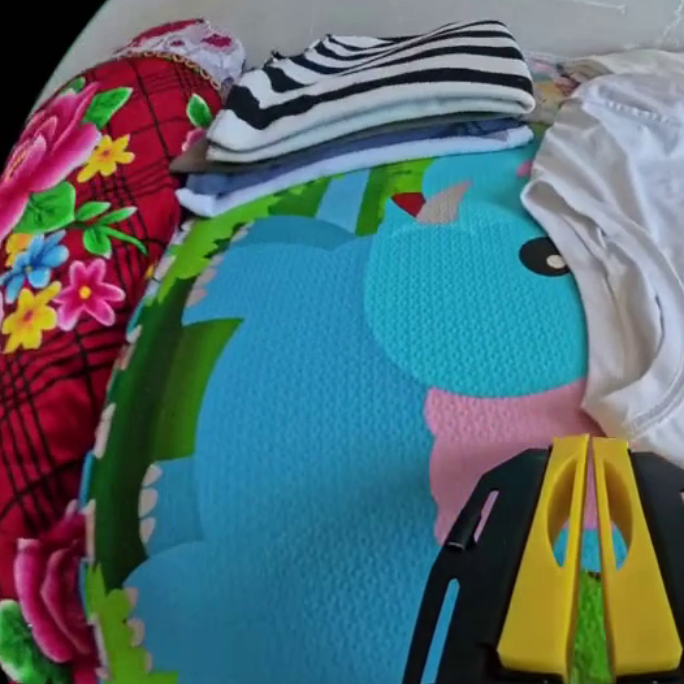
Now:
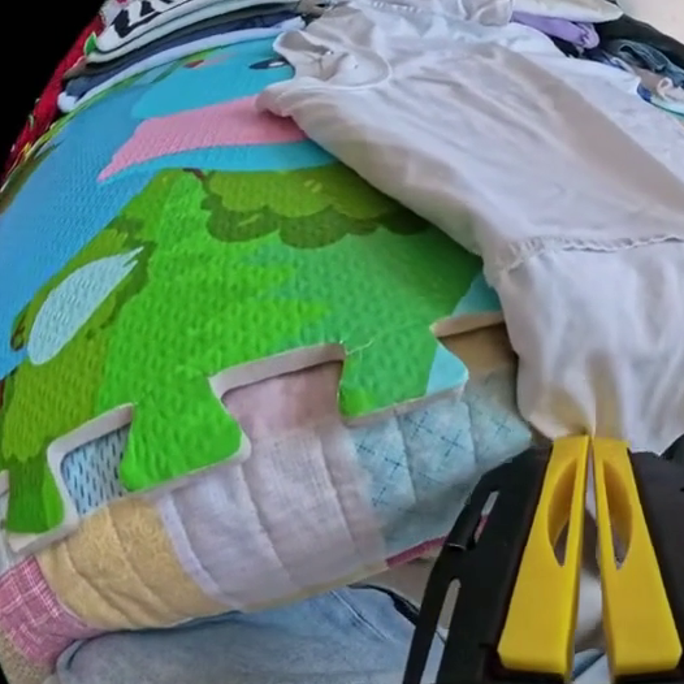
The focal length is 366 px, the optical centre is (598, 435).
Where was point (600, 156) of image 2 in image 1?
out of view
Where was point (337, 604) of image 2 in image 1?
out of view
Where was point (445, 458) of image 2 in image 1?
out of view
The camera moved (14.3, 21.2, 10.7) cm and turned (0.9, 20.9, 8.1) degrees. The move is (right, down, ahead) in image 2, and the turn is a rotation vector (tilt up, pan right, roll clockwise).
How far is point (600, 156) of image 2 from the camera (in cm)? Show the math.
Same point in image 1: out of view, so can't triangulate
Depth ≈ 23.9 cm
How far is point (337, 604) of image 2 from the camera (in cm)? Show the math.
Same point in image 1: out of view, so can't triangulate
Depth ≈ 20.7 cm
